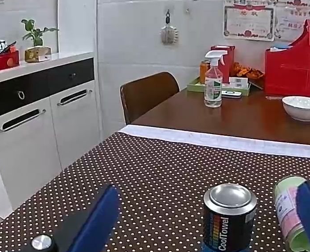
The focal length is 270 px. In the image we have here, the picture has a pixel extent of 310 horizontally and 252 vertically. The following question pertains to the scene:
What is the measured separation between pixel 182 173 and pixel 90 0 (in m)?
1.314

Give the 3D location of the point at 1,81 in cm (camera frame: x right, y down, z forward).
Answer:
(-64.3, -17.0, 98.8)

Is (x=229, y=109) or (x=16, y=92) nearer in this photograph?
(x=229, y=109)

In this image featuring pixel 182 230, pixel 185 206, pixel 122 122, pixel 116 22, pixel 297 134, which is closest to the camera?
pixel 182 230

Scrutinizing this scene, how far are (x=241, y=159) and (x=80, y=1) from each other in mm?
1383

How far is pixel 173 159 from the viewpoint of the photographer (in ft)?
1.875

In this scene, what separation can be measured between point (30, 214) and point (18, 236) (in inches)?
2.12

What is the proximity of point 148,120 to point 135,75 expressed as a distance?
30.27 inches

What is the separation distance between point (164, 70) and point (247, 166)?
998mm

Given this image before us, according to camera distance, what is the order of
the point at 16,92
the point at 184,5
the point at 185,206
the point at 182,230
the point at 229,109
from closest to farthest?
the point at 182,230 < the point at 185,206 < the point at 229,109 < the point at 16,92 < the point at 184,5

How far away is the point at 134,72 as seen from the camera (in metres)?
1.512

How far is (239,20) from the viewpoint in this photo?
3.919 ft

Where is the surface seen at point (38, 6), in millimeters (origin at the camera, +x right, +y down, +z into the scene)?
(-705, -668, 1383)

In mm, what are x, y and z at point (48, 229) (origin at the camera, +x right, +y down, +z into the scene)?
(-166, 154, 371)

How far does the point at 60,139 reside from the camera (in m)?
1.383

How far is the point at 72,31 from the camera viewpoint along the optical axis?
156.2 centimetres

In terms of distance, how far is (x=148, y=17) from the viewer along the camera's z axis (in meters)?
1.375

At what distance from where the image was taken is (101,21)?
1.493 meters

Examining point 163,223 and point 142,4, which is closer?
point 163,223

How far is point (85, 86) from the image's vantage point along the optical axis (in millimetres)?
1527

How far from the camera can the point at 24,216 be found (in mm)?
394

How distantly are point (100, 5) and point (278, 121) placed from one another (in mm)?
1205

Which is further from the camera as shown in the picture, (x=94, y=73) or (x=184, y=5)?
(x=94, y=73)
